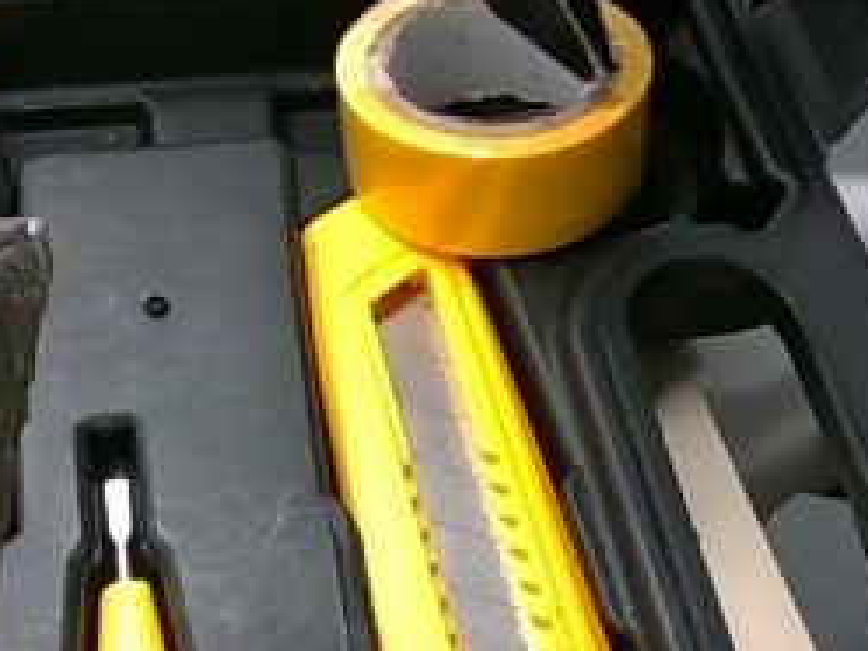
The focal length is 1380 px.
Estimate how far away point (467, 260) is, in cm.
21.8
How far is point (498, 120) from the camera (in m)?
0.222
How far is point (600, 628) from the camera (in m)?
0.181
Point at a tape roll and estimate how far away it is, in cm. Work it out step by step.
Pixel: (484, 152)
Edge pixels: (339, 103), (642, 137)
Apparent size = √((642 − 339)² + (137 − 103)²) = 305 px
Physical size ≈ 4.8 cm
Depth = focal length × physical size ÷ apparent size = 1380 × 4.8 ÷ 305 = 21.7 cm
